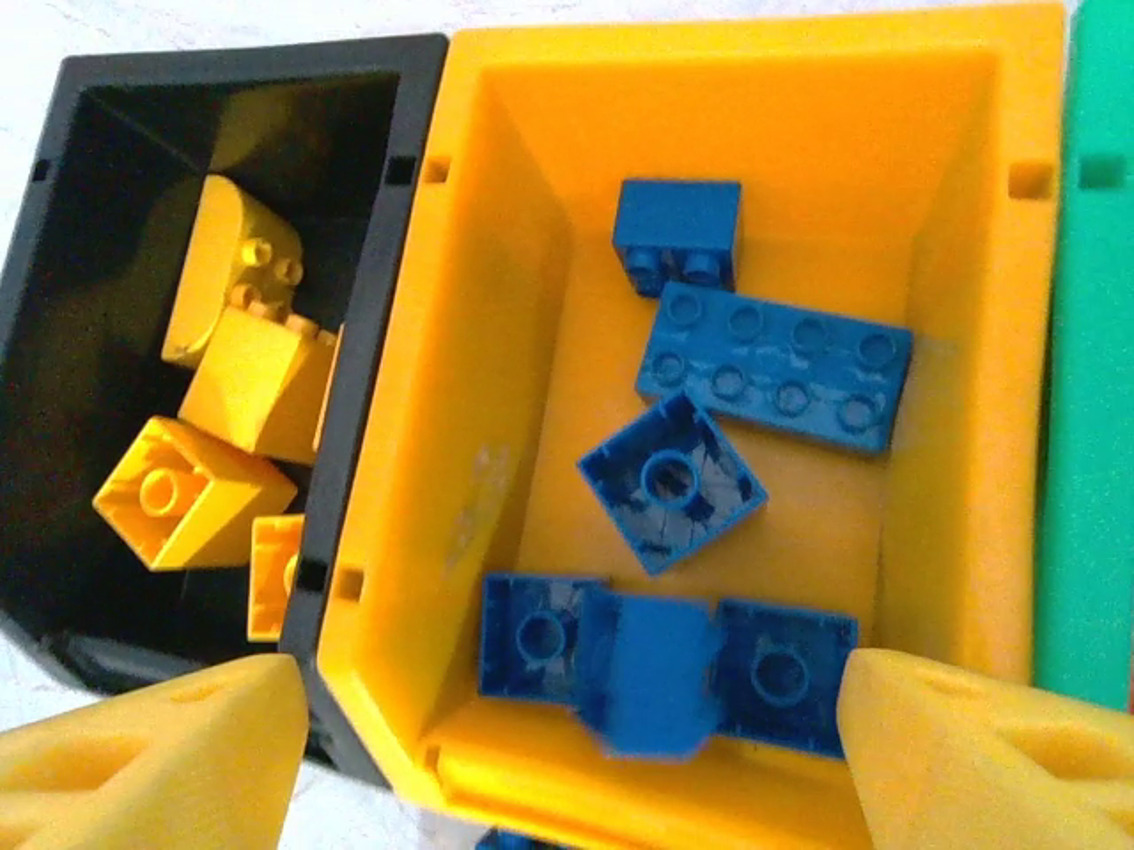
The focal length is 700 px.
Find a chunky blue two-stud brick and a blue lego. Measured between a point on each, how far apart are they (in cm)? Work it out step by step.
Chunky blue two-stud brick: at (675, 225), depth ≈ 17.7 cm
Blue lego: at (808, 372), depth ≈ 17.5 cm
Offset across the image ≈ 5.0 cm
Depth offset = 17.7 − 17.5 = 0.2 cm
Total distance = √(offset across the image² + depth offset²) = √(5.0² + 0.2²) = 5.0 cm
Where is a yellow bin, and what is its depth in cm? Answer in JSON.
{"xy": [888, 142], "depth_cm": 14.8}
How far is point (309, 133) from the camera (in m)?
0.19
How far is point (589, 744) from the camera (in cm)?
16.6
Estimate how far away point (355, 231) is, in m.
0.24
